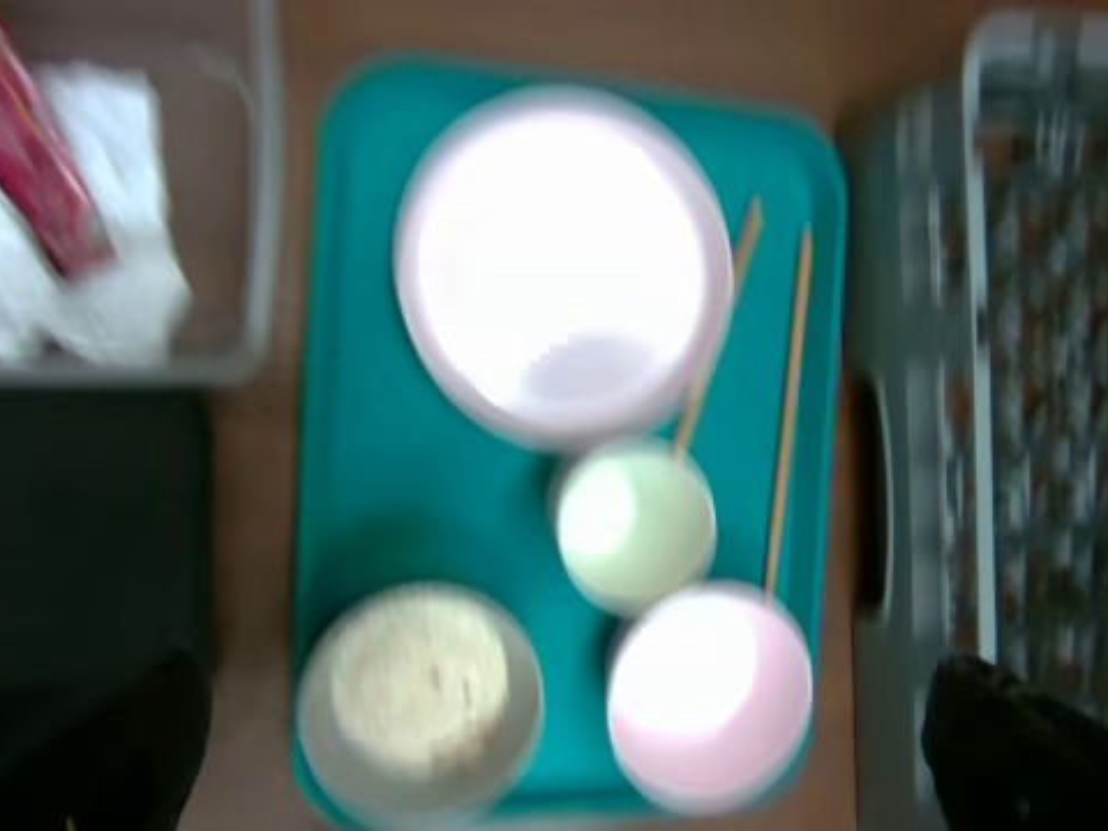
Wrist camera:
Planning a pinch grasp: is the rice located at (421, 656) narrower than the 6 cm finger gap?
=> no
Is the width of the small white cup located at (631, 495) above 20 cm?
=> no
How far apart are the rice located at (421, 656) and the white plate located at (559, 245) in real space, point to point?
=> It comes to 23.8 cm.
